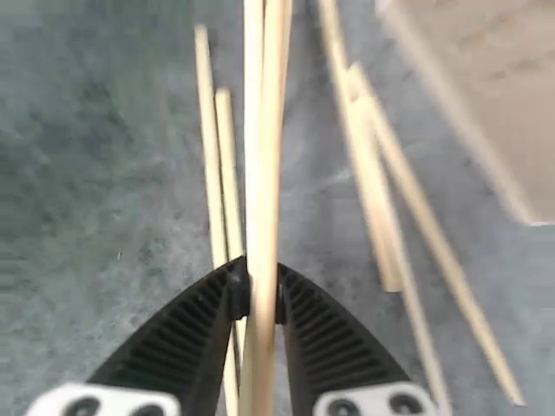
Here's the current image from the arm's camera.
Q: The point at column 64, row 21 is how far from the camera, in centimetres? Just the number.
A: 15.5
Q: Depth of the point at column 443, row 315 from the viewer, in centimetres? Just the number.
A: 20.2
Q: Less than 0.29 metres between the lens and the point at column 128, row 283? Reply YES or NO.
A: YES
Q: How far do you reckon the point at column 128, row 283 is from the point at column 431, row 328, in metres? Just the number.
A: 0.149
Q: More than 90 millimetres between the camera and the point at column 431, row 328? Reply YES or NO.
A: YES
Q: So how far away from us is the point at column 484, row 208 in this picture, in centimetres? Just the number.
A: 19.7
